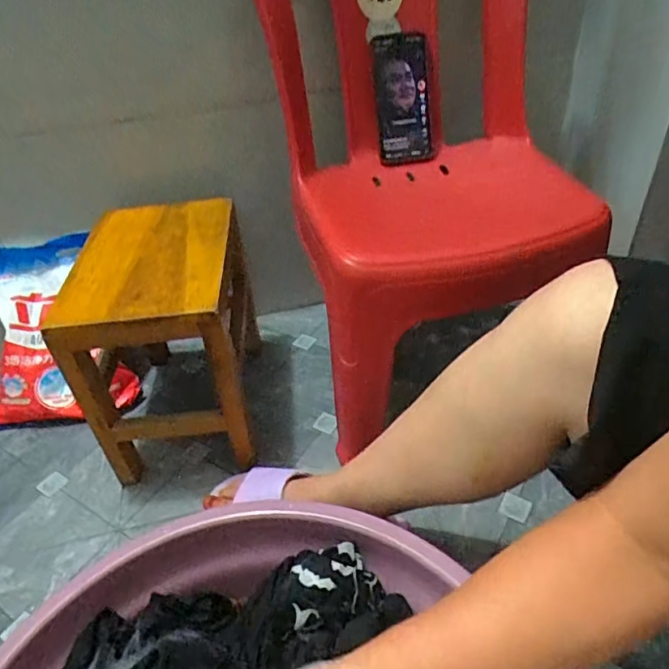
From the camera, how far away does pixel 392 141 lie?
781 millimetres

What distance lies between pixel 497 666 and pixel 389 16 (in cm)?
75.3

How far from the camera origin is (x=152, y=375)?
927 millimetres

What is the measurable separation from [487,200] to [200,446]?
56.6 centimetres

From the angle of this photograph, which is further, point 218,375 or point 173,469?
point 173,469

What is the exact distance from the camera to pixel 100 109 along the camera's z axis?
30.58 inches

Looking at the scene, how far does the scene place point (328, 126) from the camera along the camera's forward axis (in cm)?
82.0

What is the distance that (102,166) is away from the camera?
0.85 m

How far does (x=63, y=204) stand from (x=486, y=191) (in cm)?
66.7

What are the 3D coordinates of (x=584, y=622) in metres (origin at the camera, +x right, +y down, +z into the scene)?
(0.144, 0.166, 0.313)

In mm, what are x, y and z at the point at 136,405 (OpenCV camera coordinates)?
(-330, 119, 909)

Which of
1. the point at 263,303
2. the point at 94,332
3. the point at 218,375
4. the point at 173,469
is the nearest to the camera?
the point at 94,332

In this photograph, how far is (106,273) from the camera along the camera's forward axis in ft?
2.18

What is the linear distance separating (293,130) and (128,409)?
1.705 feet

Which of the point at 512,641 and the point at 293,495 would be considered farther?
the point at 293,495

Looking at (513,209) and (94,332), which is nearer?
(94,332)

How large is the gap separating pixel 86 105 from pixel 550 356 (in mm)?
729

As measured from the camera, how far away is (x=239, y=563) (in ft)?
1.76

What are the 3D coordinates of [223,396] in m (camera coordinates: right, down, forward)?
(-0.138, 0.078, 0.679)

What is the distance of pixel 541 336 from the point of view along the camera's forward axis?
0.36m

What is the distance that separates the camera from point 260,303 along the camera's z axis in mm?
1023

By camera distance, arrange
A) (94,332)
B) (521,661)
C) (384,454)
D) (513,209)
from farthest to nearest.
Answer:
(513,209)
(94,332)
(384,454)
(521,661)

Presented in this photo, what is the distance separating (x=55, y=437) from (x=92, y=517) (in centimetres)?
18.5
